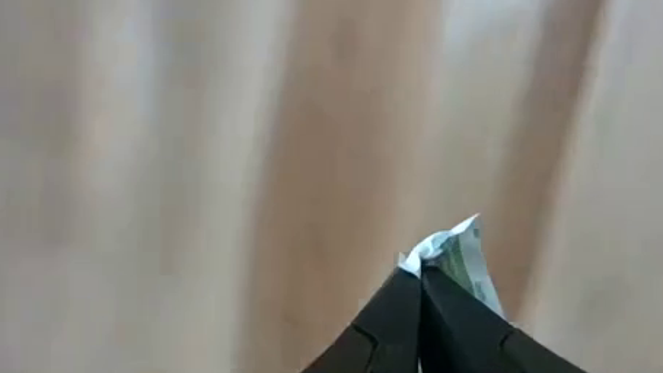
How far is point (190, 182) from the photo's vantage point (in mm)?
149

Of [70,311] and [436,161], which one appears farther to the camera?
[70,311]

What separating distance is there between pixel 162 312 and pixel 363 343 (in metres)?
0.104

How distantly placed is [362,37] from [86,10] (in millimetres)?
85

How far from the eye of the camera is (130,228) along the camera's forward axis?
153 millimetres

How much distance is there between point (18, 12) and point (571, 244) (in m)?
0.181

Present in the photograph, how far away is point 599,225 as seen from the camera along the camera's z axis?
0.126 meters

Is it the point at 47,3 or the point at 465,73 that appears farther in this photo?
the point at 47,3

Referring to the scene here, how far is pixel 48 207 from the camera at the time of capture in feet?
0.519

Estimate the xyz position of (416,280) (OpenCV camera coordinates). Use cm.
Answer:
(1.8, 1.9, 9.5)

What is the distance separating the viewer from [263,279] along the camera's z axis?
0.477 feet

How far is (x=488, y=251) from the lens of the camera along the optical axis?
0.132 metres

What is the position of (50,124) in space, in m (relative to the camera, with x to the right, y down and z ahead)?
(-0.088, -0.019, 0.157)

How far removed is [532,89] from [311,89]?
6.3 cm

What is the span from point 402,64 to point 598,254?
0.253 feet

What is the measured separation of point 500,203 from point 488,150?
1.5cm

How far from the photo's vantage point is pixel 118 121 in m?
0.152

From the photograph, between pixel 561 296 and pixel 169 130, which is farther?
pixel 169 130

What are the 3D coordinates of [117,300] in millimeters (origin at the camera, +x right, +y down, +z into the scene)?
(-68, 37, 155)

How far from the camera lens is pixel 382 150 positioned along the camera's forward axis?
0.137 meters

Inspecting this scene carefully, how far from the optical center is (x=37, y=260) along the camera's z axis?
0.160m
